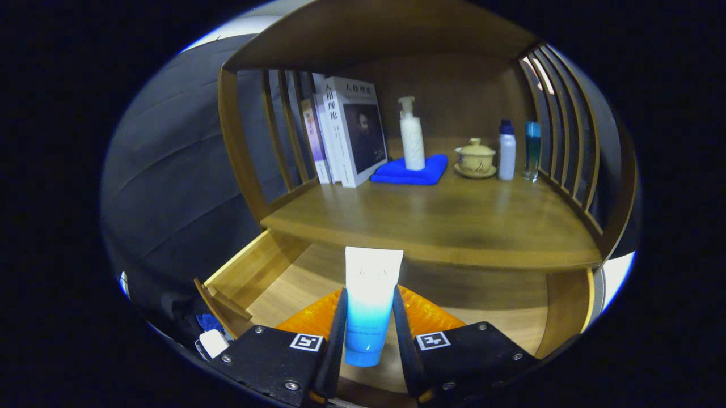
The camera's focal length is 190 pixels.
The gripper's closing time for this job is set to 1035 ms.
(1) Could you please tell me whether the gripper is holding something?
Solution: Yes, the gripper is holding something between its fingers.
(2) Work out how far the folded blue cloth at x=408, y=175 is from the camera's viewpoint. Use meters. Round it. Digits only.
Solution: 0.36
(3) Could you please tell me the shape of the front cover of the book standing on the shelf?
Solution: Rectangular
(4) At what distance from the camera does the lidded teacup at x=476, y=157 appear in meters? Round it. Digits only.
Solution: 0.30
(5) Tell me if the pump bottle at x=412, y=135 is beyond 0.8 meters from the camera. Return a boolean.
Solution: false
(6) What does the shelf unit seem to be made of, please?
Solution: The shelf unit seems to be made of wood.
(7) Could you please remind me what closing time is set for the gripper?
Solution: 1035 ms
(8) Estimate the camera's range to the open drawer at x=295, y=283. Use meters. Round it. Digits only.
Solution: 0.31
